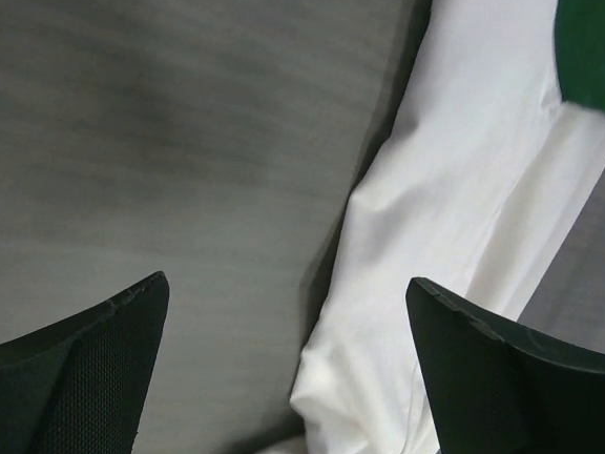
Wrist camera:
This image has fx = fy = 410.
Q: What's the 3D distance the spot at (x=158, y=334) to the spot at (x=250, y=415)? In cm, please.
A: The distance is about 14.7 cm.
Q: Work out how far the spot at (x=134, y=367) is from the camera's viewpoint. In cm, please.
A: Its depth is about 11.4 cm.
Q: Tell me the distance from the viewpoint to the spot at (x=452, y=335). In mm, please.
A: It's about 106 mm away.
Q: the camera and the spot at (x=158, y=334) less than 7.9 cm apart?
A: no
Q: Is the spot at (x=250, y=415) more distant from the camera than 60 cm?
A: no
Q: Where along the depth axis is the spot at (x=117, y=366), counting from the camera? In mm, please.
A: The depth is 102 mm.
